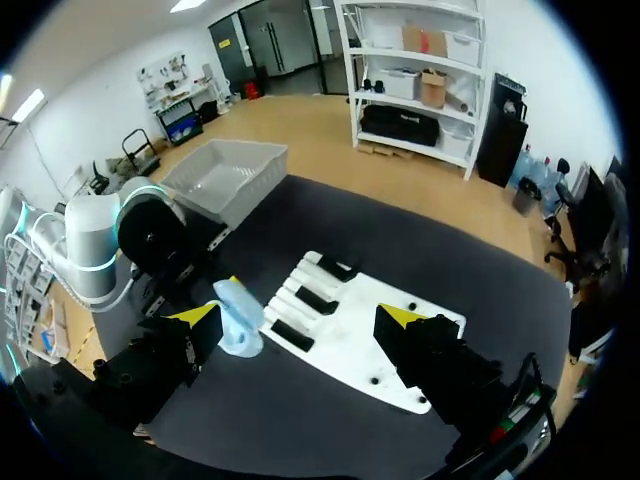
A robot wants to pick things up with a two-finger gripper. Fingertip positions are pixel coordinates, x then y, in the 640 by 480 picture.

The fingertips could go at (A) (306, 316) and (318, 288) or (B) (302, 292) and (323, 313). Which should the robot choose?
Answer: A

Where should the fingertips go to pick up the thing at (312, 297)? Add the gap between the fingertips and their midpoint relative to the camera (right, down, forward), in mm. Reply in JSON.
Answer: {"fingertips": [[310, 316], [324, 293]], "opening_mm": 41, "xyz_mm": [16, 105, 301]}

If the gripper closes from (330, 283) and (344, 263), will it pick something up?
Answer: Yes

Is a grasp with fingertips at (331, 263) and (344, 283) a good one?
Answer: No

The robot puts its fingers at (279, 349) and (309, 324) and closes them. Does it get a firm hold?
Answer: Yes

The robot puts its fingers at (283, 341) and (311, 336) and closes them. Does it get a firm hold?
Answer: No

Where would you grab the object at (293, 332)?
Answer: [[287, 350], [303, 326]]

